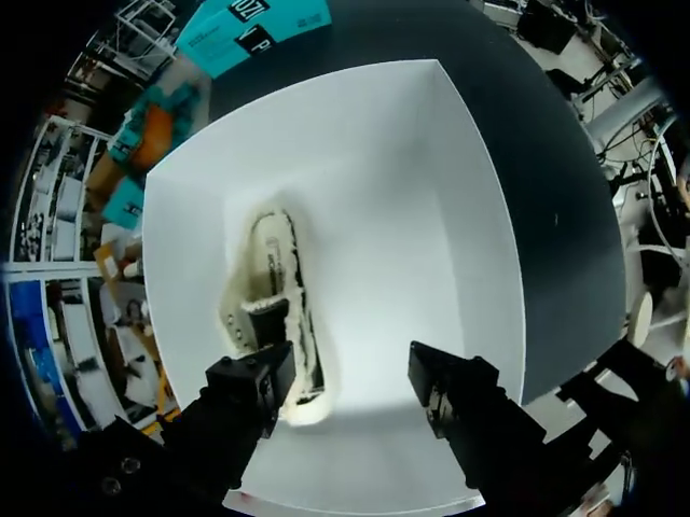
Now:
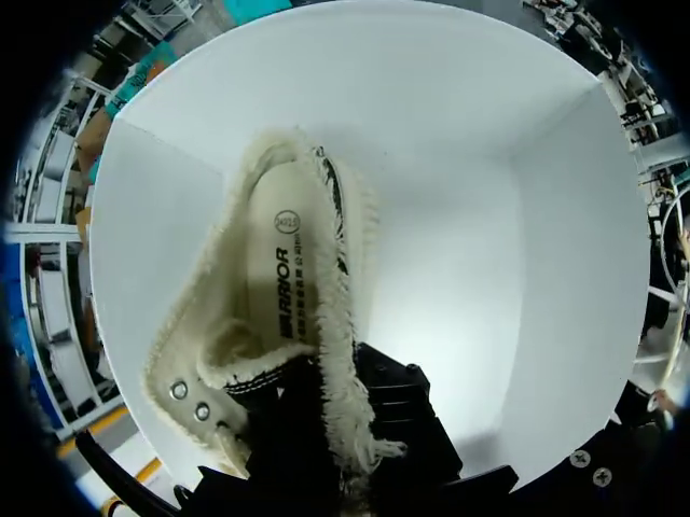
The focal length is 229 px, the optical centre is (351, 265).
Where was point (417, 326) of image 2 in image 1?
[358, 287]
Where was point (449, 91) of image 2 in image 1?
[369, 107]
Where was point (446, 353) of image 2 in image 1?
[387, 308]
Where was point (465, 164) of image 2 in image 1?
[381, 162]
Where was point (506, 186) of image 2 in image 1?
[419, 170]
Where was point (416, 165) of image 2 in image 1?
[343, 172]
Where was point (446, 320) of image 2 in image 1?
[380, 280]
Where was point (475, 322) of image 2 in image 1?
[407, 280]
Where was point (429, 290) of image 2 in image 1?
[362, 258]
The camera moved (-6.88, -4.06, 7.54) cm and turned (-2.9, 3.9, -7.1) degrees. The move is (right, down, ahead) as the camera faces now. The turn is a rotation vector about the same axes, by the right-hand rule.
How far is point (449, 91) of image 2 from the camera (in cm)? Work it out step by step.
In image 1: (369, 107)
Lens distortion: too large to triangulate
Depth: about 17.2 cm
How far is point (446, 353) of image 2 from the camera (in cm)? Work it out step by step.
In image 1: (387, 308)
Lens distortion: too large to triangulate
Depth: about 18.4 cm
